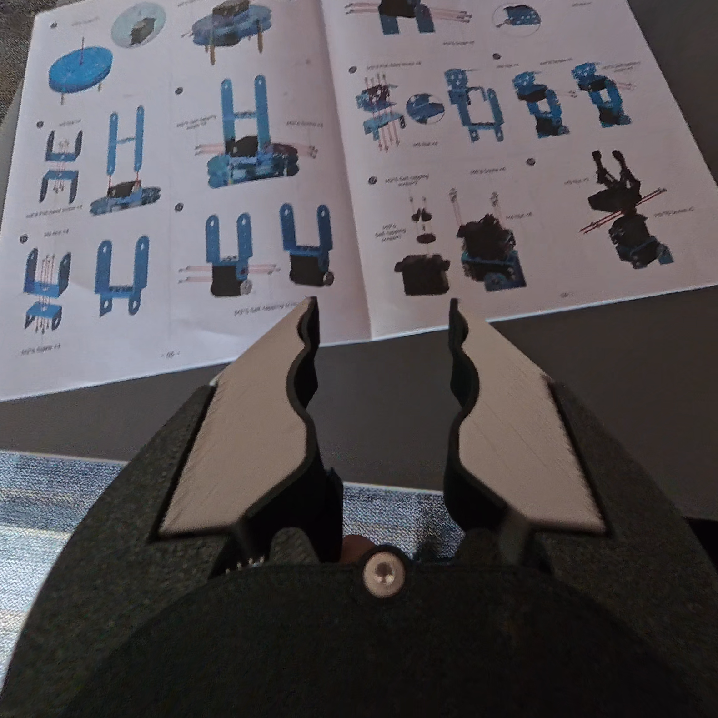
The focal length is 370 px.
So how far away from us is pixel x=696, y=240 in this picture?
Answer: Close to 183 mm.
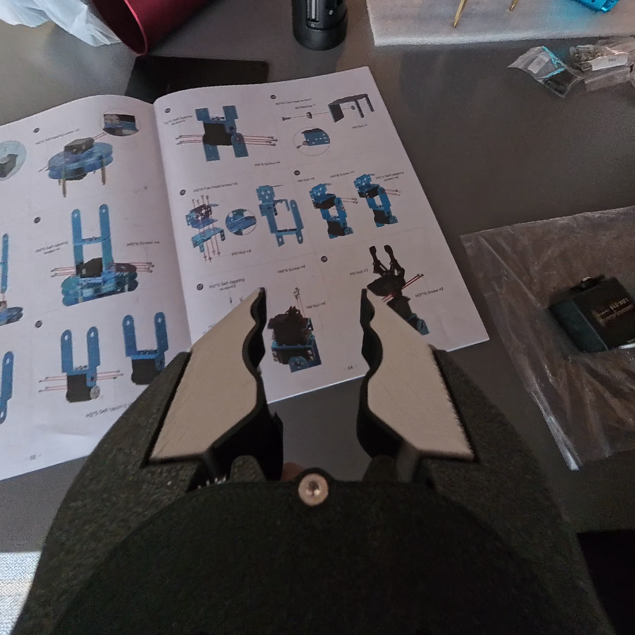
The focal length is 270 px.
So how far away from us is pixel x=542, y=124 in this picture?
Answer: Close to 250 mm.
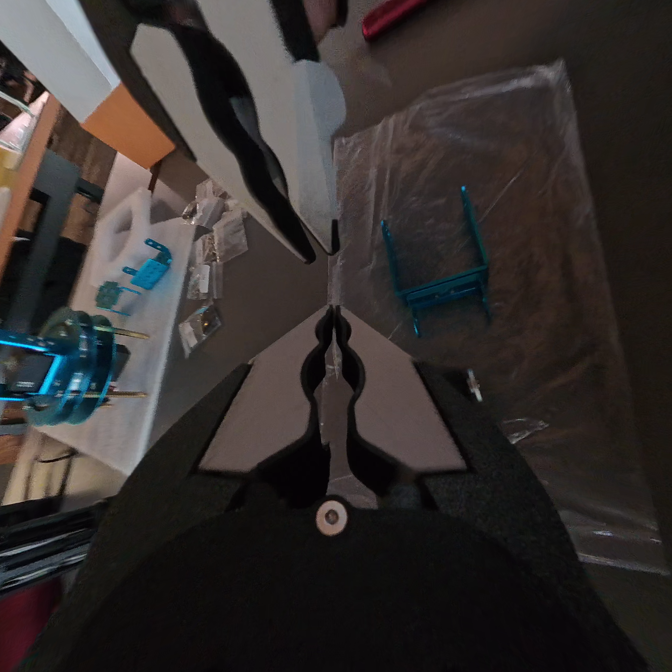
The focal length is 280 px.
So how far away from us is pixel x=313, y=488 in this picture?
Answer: Close to 207 mm.
